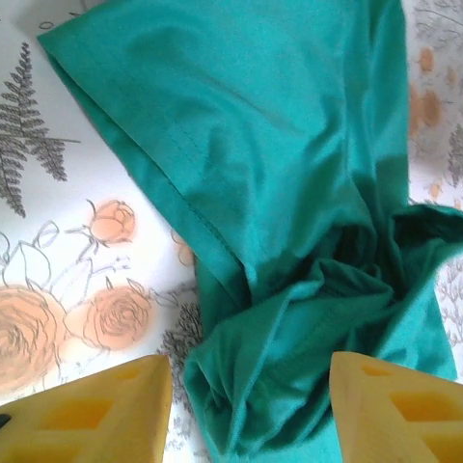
Prompt: Does the teal t-shirt seen at (280,319) appear on the left or right relative to the tool tip?
Response: Right.

Prompt: By how much should the gripper move forward to bring its tips level with the teal t-shirt seen at (280,319)?
Response: 2.2 inches.

